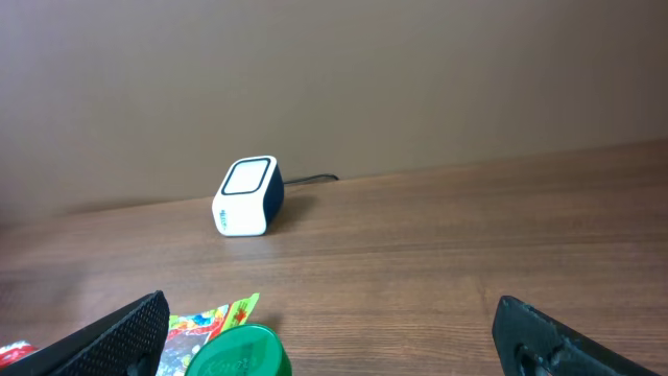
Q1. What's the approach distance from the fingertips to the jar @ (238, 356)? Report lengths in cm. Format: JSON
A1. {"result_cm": 8.2}

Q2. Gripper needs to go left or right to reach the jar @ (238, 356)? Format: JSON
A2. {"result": "left"}

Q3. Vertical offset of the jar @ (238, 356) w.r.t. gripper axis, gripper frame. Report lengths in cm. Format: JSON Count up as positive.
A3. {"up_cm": -12.1}

